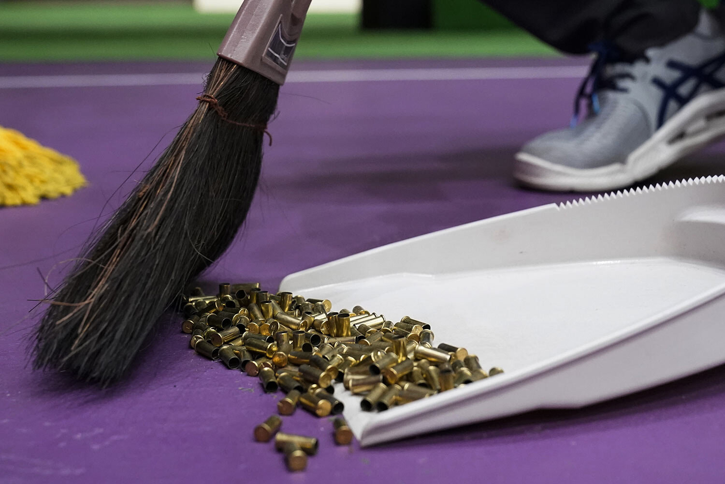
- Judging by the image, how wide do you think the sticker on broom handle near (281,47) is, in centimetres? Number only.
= 1.3
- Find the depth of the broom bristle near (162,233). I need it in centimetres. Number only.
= 51.9
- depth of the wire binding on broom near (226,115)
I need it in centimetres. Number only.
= 55.1
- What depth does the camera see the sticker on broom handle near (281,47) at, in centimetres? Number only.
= 56.1
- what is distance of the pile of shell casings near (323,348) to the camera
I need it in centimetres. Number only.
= 51.1
